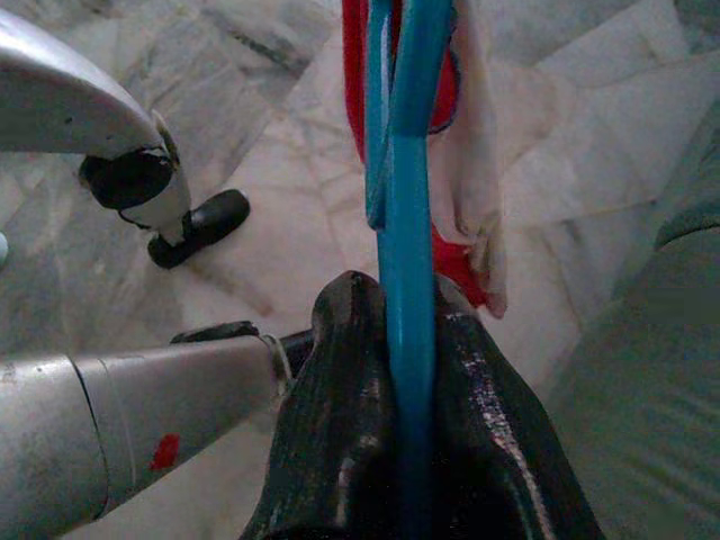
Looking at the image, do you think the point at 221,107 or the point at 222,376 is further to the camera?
the point at 221,107

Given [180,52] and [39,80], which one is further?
[180,52]

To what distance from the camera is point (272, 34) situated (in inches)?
31.95

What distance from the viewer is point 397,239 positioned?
0.072 m

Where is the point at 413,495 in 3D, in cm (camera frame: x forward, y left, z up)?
(6.4, -0.7, -3.1)

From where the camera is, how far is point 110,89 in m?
0.344

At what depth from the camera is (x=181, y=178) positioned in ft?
1.616

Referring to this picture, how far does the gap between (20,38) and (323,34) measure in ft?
2.028

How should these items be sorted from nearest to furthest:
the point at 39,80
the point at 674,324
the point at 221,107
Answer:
the point at 39,80 → the point at 674,324 → the point at 221,107

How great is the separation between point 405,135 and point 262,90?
2.604 feet

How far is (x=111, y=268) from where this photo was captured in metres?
0.752

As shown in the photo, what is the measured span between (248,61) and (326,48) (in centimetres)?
14.3

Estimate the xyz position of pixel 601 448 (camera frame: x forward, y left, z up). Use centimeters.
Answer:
(32.4, -17.2, -12.5)

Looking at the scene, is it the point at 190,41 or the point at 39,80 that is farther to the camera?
the point at 190,41

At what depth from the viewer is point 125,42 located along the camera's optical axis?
2.726 feet

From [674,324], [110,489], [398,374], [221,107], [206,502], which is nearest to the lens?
[398,374]

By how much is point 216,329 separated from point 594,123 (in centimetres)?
68.6

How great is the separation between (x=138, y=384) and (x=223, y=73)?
70.2 centimetres

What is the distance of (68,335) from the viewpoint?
0.747 meters

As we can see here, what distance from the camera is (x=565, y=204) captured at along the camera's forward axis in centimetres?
72.3

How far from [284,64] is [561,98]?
485 mm

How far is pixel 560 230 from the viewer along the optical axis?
0.715 m

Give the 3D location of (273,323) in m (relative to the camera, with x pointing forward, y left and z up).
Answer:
(0.708, 0.135, -0.079)
